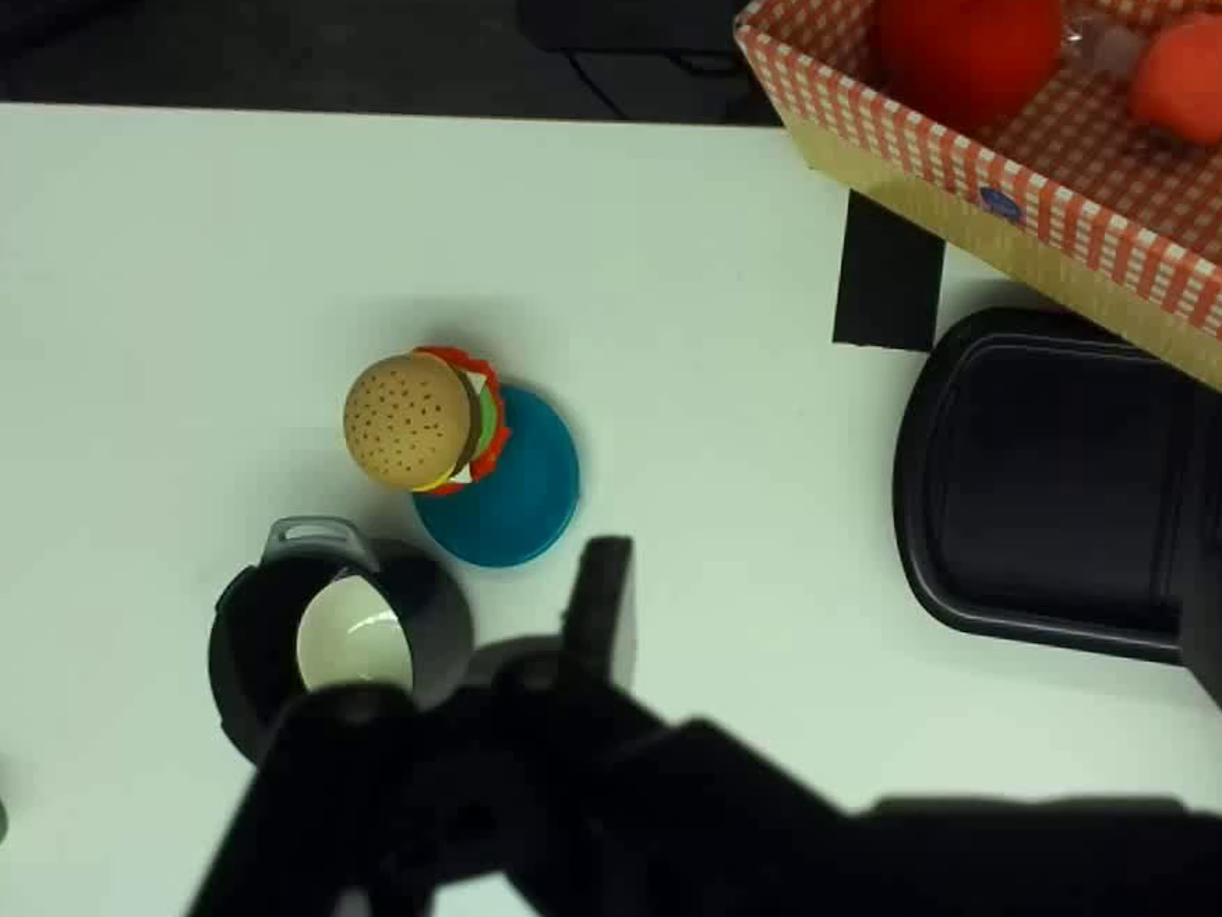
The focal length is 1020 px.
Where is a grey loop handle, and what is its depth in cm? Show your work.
Position in the image: (303, 533)
Edge pixels: (269, 537), (370, 546)
Span in pixels = sqrt((370 - 269)^2 + (546 - 537)^2) = 101 px
True span: about 5.3 cm
Depth = focal length * true span / span in pixels = 1020 * 5.3 / 101 = 53.5 cm
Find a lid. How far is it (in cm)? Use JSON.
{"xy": [1084, 468], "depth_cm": 50.0}
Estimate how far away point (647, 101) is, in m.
1.336
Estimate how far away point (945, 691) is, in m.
0.526
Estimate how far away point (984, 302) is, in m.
0.512
